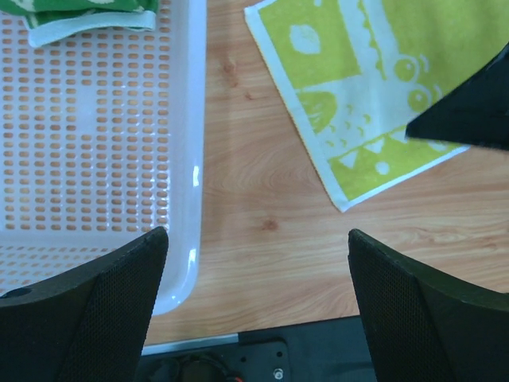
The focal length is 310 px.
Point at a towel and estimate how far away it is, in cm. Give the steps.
Pixel: (52, 20)
Edges: (25, 23), (155, 23)
Span in pixels = 155 - 25 = 130 px
Physical span ≈ 13.0 cm
Depth = focal length × physical span / span in pixels = 310 × 13.0 / 130 = 31.0 cm
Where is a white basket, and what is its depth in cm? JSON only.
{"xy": [103, 115], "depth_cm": 32.1}
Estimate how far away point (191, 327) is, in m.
0.35
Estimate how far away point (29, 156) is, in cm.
31.8
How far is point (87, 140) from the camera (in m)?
0.32
